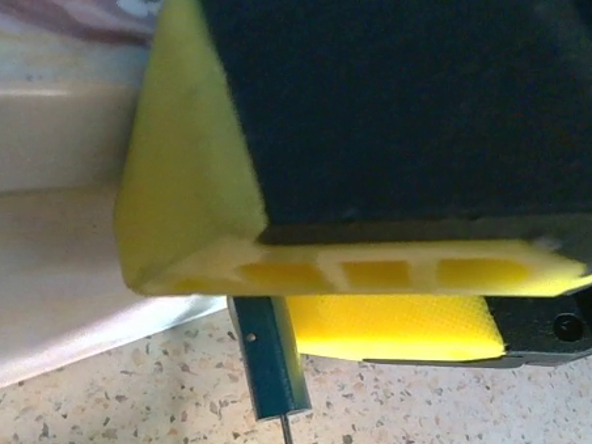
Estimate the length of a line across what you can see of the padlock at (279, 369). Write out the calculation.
Physical span ≈ 1.1 cm
Edge pixels: (247, 378), (301, 364)
Span in the image = √((301 - 247)² + (378 - 364)²) = 56 px
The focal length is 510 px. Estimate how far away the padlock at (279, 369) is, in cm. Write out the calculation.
Depth = focal length · physical span / span in the image = 510 · 1.1 / 56 = 10.0 cm
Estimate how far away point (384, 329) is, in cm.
11.4
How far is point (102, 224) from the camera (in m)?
0.086
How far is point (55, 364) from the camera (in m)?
0.128
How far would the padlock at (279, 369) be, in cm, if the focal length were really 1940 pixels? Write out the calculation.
Depth = focal length · physical span / span in the image = 1940 · 1.1 / 56 = 38.1 cm
